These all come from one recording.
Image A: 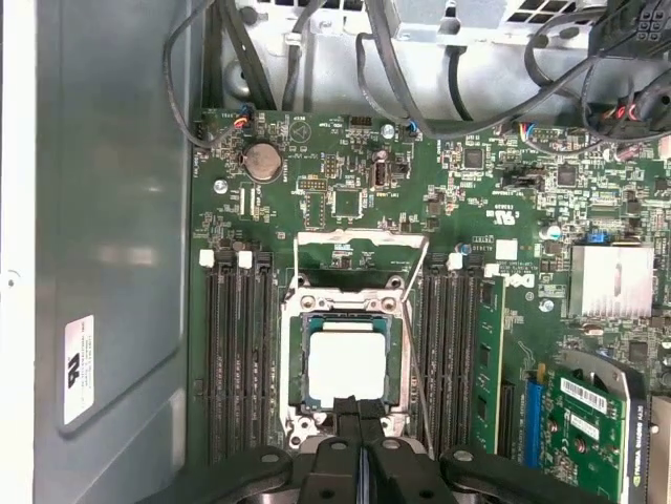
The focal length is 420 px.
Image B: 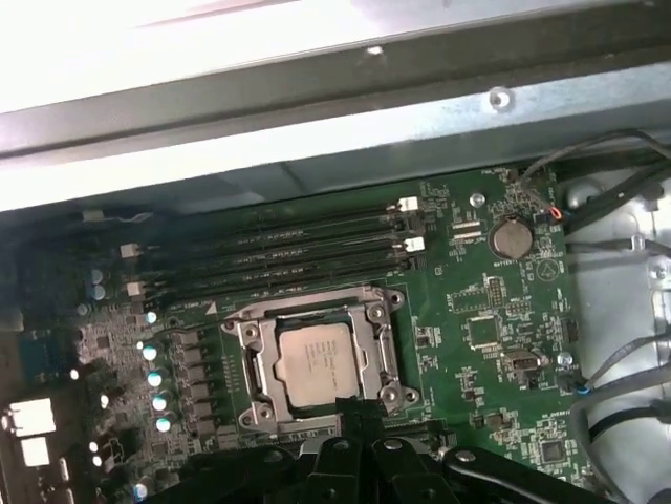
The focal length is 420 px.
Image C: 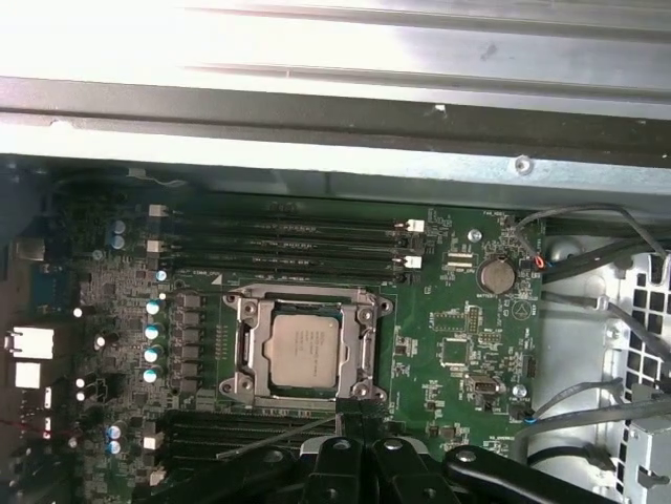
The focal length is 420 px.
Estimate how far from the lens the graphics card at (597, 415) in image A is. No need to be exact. roughly 197 mm
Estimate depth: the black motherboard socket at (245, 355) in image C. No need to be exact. roughly 253 mm
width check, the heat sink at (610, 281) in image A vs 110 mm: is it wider no
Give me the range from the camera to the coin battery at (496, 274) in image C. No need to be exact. roughly 252 mm
